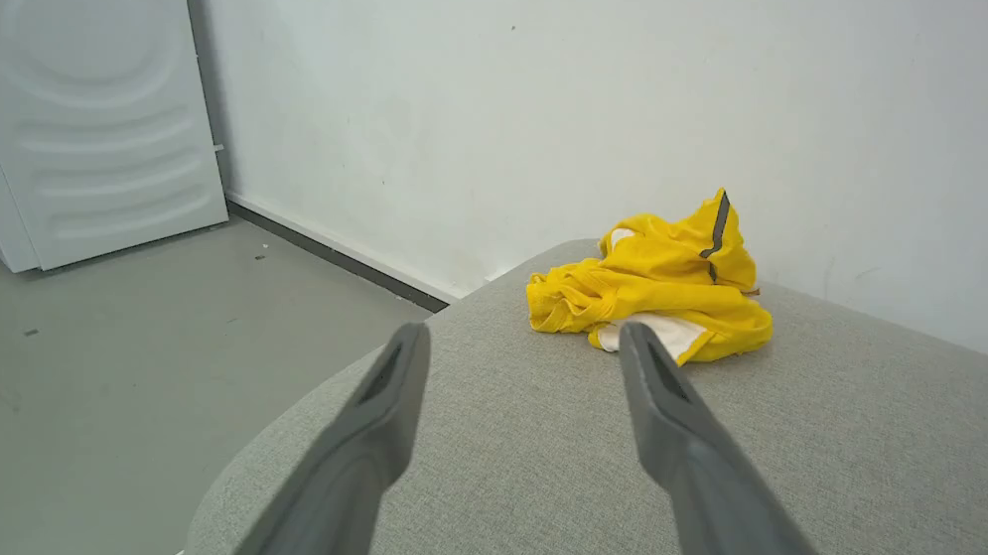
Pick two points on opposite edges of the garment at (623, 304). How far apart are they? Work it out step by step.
True span ~ 17.1 cm
Endpoints: (538, 331), (754, 264)
Span in the image = sqrt((754 - 538)**2 + (331 - 264)**2) = 226 px
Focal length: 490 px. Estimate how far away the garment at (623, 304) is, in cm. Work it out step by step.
Depth = focal length * true span / span in the image = 490 * 17.1 / 226 = 37.1 cm
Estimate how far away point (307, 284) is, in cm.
119.5
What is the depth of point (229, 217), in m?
1.449
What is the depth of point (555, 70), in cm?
73.0
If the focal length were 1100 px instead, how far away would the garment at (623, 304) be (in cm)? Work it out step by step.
Depth = focal length * true span / span in the image = 1100 * 17.1 / 226 = 83.2 cm
